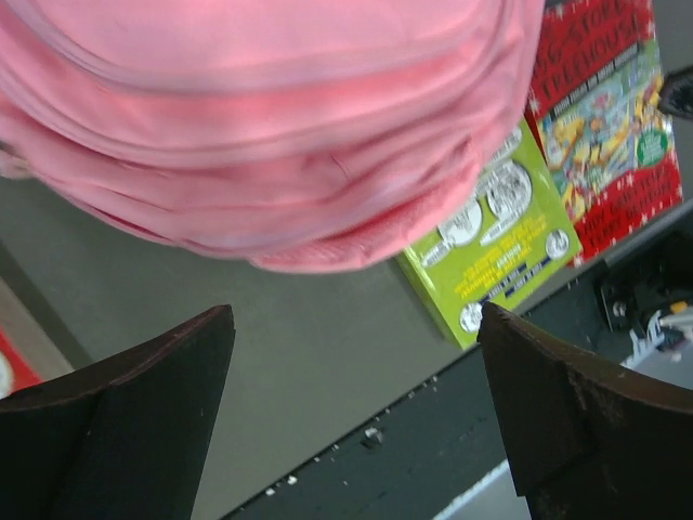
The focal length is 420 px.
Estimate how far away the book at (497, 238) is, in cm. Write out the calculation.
Real span ≈ 13.6 cm
Endpoints: (429, 307), (553, 183)
Span in the image = √((553 − 429)² + (307 − 183)²) = 175 px
Distance from the camera = focal length × real span ÷ span in the image = 420 × 13.6 ÷ 175 = 32.6 cm
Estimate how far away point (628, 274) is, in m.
0.400
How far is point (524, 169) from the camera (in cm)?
31.0
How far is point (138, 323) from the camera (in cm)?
25.1
